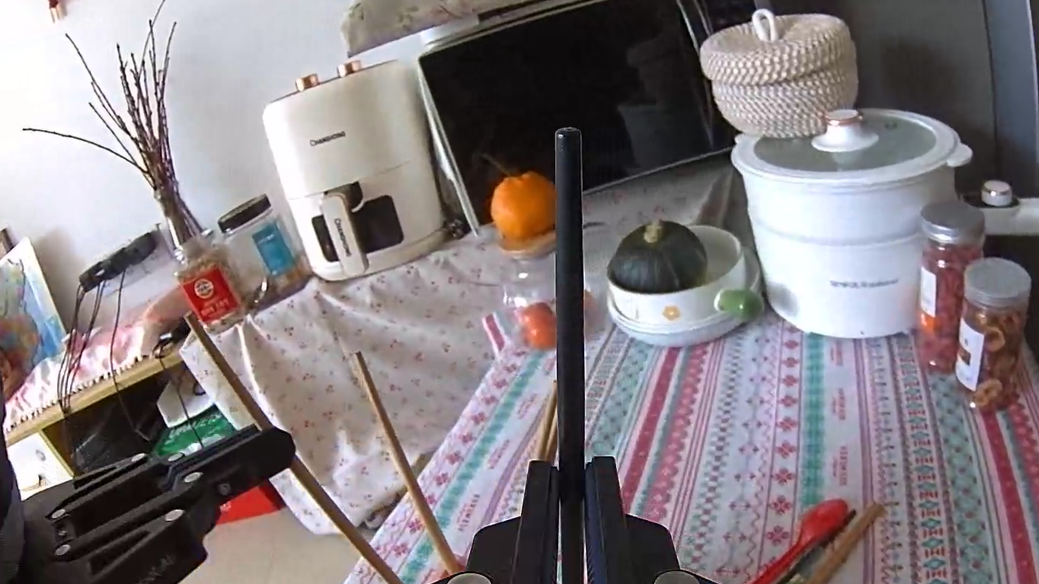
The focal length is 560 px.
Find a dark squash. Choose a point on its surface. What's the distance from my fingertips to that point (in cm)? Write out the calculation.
Where the fingertips would meet: at (575, 476), depth ≈ 12.9 cm
Dark squash: at (660, 258), depth ≈ 57.9 cm
Ahead = object depth - fingertip depth = 57.9 - 12.9 = 45.0 cm
Right of the fingertips ≈ 9.1 cm
Down from the fingertips ≈ -10.2 cm
Distance = √(ahead² + right² + down²) = √(45.0² + 9.1² + (-10.2)²) = 47.0 cm
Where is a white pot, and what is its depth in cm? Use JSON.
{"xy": [833, 202], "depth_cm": 43.8}
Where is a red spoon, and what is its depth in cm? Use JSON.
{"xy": [825, 519], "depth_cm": 36.1}
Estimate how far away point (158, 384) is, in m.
0.869
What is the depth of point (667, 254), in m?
0.579
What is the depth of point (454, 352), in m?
0.867
